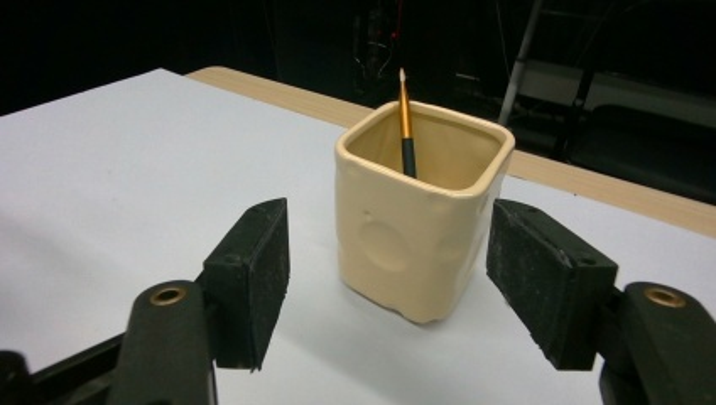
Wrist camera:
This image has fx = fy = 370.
(1) the depth at the upright cup? If something is missing from the image, reply "unknown".
Solution: ~17.7cm.
(2) What is the distance between the camera and the surface at [583, 331]?
Solution: ~7.0cm.
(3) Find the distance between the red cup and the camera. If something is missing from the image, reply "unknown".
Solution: unknown
(4) How far away does the surface at [544, 44] sit from the point where this was shot?
Solution: ~143.1cm.
